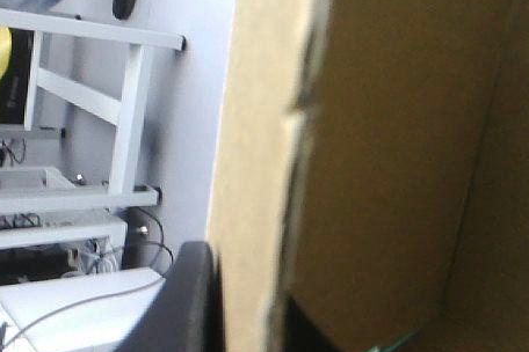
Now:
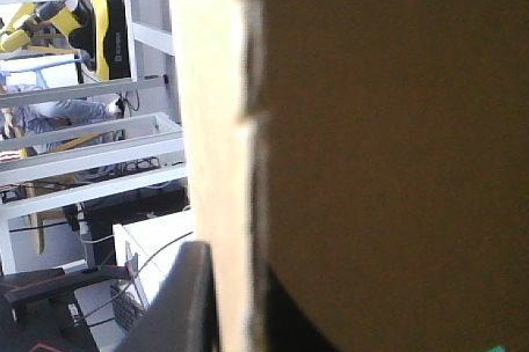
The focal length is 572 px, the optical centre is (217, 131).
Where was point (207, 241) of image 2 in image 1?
moved
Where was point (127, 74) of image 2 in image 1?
[18, 121]
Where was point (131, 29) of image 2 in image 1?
[35, 74]
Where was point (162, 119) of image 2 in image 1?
[53, 174]
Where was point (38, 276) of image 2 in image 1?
out of view
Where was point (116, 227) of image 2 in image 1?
out of view
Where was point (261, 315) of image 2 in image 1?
on the gripper
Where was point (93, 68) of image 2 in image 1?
out of view
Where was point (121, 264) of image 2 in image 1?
out of view
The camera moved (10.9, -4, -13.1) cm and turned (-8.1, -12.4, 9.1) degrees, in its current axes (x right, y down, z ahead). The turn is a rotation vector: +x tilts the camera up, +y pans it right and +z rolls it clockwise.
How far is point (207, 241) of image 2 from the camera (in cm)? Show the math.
In image 1: it moved, so can't triangulate
Depth ~ 11.1 cm
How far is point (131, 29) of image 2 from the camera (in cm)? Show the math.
In image 1: (35, 74)
Lens distortion: small
With the camera's turn undone = (35, 74) rotated by (8.1, 12.4, -9.1) degrees = (149, 15)
Disparity in x = 149 - 131 = 18 px
Pixels from centre = 149 - 217 = -68 px
Depth = (focal length * move right - pixels from centre * move ahead) / disparity = (572 * 10.9 - (-68) * (-13.1)) / 18 = (6234.8 - 890.8) / 18 = 5344 / 18 = 296.9 cm
